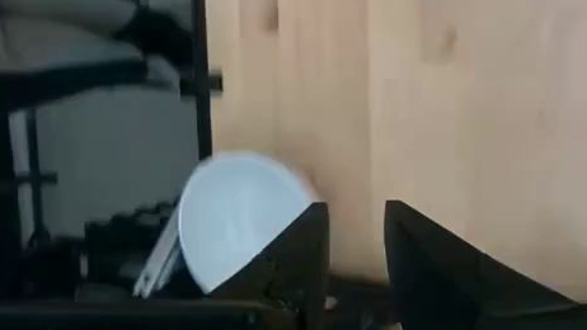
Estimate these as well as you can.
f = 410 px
Quick one: lateral offset from the jaws to the white bowl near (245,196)? Use centimeters. left 7.7 cm
What's the camera depth reading for the white bowl? Use centimeters. 39.6 cm
